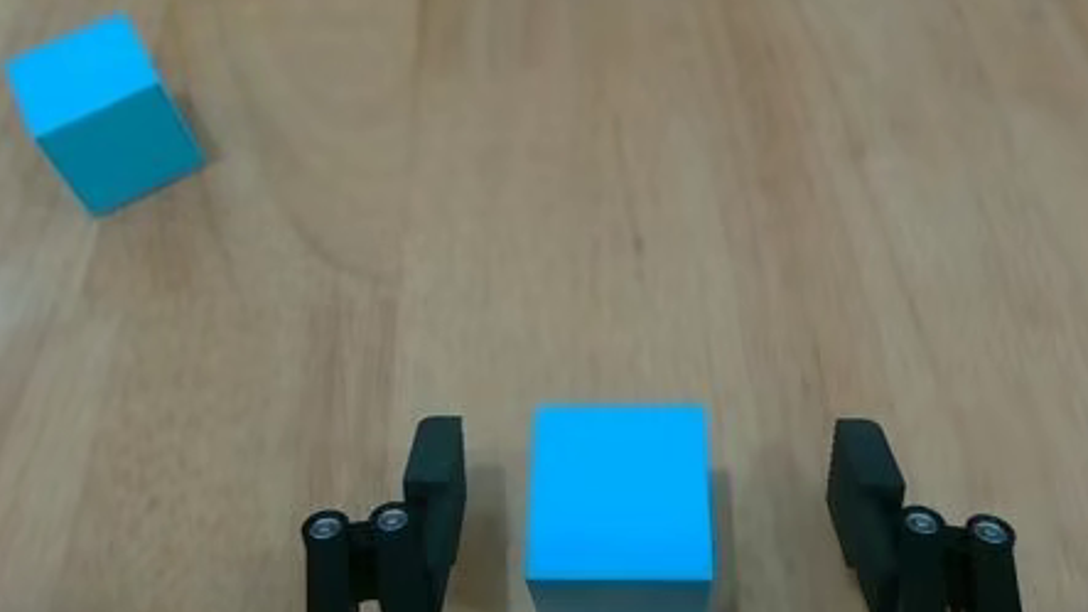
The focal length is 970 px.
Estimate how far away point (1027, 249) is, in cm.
21.3
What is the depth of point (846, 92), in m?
0.246
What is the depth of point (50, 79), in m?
0.221
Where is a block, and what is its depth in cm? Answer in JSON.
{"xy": [622, 510], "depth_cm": 15.2}
